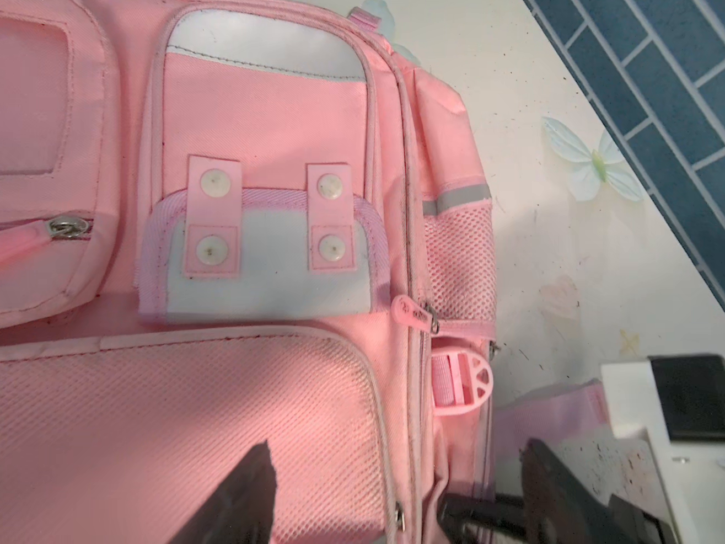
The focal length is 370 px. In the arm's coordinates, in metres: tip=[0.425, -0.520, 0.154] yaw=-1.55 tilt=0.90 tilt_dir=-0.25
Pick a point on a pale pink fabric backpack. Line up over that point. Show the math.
Pale pink fabric backpack: at (186, 230)
Going straight down, the gripper lands at: (343, 426)
Error right in the image ≈ -0.075 m
Error up in the image ≈ 0.077 m
Image right, in the arm's axes = (cos(yaw), sin(yaw)) = (cos(-1.55), sin(-1.55)) = (0.021, -1.000)
Image up, in the arm's axes = (-sin(yaw), cos(yaw)) = (1.000, 0.021)
Move = error right · image right + error up · image up = -0.075 · (0.021, -1.000) + 0.077 · (1.000, 0.021) = (0.075, 0.077) m
New position = tip + move = (0.425, -0.520) + (0.075, 0.077) = (0.500, -0.443) m
Length of the move = √(0.075² + 0.077²) = 0.107 m
Lined up already (within 0.02 m)? 0.107 ≥ 0.02, so no
